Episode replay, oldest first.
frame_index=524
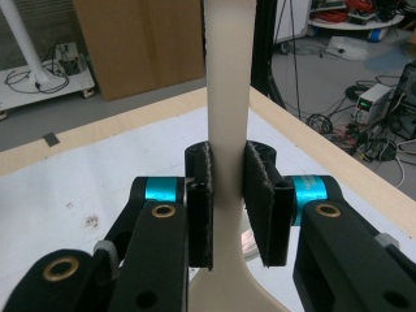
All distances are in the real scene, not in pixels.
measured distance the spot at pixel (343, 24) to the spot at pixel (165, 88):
5 feet.
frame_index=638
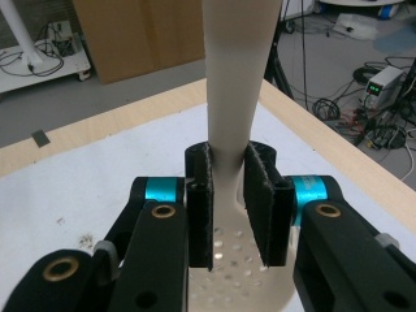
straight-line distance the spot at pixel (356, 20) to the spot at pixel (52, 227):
9 feet.
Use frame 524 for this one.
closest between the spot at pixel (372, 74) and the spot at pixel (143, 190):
The spot at pixel (143, 190).
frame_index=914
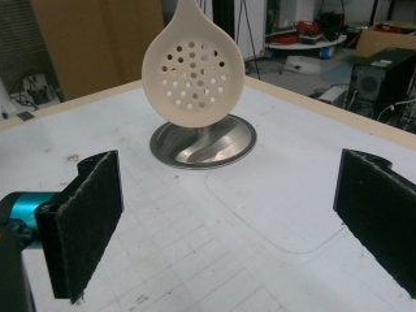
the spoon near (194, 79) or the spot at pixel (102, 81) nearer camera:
The spoon near (194, 79).
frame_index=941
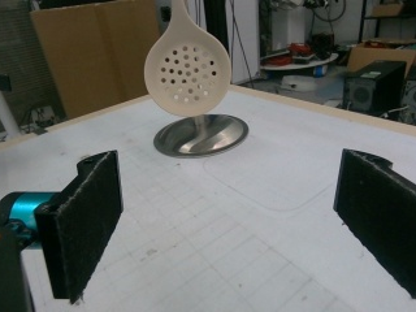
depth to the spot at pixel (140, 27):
6 feet.
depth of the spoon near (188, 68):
1 foot.
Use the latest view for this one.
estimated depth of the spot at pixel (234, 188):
1 foot.
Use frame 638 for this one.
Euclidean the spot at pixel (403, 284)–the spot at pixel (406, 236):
1 foot.
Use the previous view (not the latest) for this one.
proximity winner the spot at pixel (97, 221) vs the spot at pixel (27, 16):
The spot at pixel (97, 221).
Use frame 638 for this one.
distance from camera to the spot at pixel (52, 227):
1 foot.
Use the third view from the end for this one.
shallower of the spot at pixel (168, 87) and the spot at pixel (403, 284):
The spot at pixel (403, 284).
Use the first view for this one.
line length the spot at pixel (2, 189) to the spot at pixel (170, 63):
6 feet.
